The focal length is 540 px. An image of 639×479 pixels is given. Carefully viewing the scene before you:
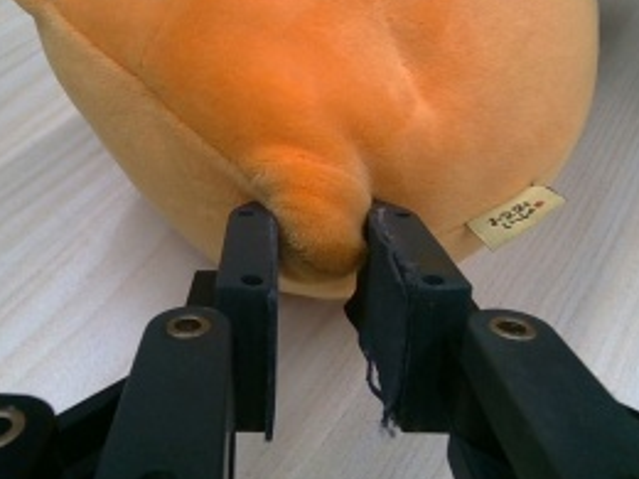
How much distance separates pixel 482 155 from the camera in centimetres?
10.0

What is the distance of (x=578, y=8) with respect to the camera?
10.3 centimetres

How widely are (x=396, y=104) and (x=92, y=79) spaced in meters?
0.06

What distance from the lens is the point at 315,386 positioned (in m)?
0.15

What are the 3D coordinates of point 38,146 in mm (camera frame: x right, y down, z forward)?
(-105, -35, 189)

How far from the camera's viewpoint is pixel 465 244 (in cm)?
11.4

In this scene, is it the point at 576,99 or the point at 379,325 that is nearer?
the point at 379,325

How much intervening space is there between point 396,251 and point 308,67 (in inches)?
1.32

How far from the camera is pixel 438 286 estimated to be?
0.07m

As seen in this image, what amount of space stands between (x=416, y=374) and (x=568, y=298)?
117 mm

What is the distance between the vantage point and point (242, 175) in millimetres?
93

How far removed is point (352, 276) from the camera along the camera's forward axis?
97 mm

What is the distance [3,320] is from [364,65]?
12.8 cm

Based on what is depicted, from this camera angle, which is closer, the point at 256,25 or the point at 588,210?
the point at 256,25

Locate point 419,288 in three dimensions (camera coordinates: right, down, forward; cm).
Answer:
(1.3, 0.6, 7.2)

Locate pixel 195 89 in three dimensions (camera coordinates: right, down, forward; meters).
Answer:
(-0.021, -0.026, 0.090)

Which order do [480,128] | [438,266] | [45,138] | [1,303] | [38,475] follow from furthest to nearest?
[45,138] > [1,303] > [480,128] > [438,266] > [38,475]

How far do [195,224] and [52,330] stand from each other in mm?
69

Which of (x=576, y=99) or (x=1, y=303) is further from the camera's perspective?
(x=1, y=303)

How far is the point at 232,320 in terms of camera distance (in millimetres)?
72

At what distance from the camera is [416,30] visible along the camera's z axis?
0.337 ft

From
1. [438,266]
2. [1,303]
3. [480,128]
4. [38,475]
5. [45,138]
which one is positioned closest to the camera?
[38,475]

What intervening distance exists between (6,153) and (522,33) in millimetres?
176
